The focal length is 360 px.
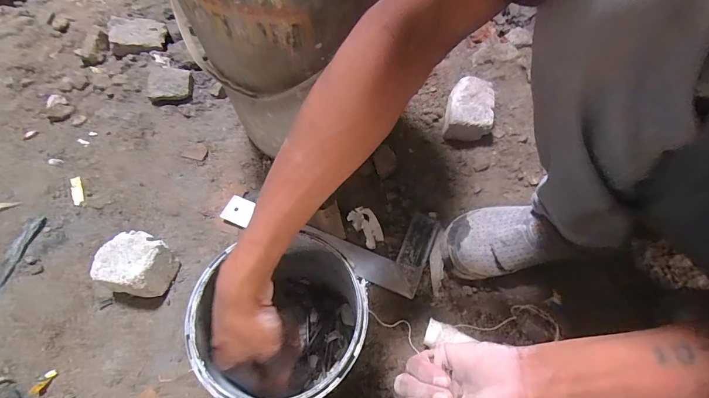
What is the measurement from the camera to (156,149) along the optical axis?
63.7 cm

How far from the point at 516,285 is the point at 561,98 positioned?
32.5cm

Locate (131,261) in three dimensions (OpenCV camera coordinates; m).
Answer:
(-0.292, 0.082, 0.468)

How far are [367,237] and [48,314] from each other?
17.90 inches

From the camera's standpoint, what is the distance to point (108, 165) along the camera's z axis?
0.62 meters

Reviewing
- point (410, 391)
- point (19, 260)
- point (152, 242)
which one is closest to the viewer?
point (410, 391)

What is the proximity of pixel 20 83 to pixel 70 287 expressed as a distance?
21.10 inches

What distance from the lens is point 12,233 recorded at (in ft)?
1.83

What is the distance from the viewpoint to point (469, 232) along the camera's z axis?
495mm

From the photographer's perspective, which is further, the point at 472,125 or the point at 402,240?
the point at 472,125

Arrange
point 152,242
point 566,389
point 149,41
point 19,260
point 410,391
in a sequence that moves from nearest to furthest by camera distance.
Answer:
point 566,389 → point 410,391 → point 152,242 → point 19,260 → point 149,41

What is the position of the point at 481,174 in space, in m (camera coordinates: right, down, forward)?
(0.212, -0.042, 0.596)

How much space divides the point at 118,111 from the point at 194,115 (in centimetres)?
15.7

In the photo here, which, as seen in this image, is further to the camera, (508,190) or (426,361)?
(508,190)

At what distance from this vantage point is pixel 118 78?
29.00 inches

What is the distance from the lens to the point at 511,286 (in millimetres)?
498

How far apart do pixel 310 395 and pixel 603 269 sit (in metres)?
0.48

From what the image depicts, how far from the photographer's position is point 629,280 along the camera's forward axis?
1.728ft

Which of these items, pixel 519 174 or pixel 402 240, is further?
pixel 519 174

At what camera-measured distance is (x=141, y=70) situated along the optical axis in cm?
74.3

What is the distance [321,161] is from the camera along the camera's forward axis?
0.28 meters

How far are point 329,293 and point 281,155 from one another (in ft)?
0.82

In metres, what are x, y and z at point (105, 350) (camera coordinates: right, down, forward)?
(-0.325, 0.198, 0.466)
